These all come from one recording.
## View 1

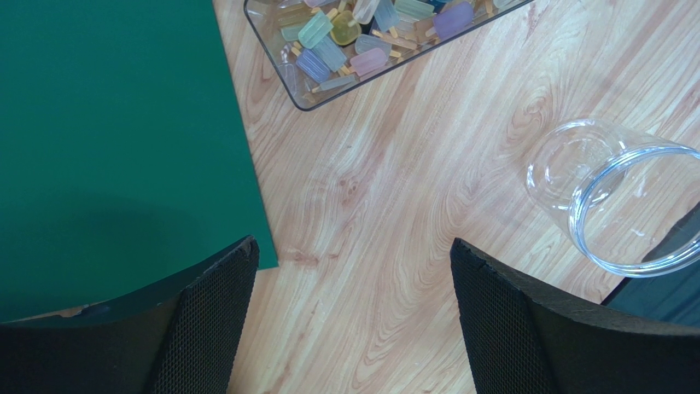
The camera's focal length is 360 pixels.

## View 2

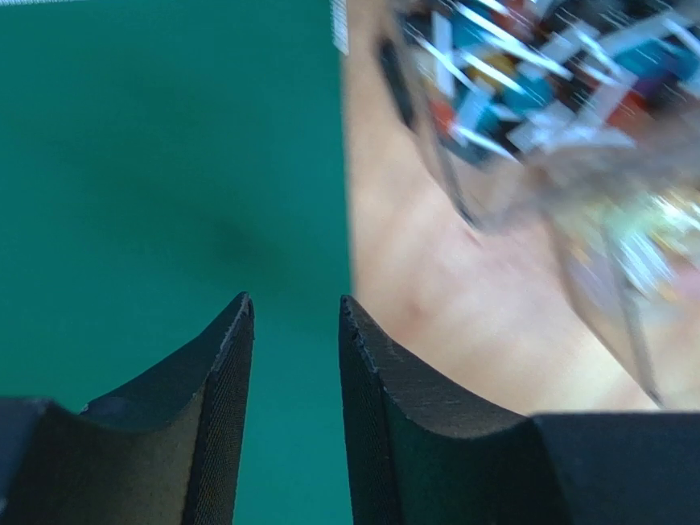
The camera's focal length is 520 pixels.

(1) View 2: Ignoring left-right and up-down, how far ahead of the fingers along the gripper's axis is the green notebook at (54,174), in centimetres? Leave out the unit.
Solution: 7.5
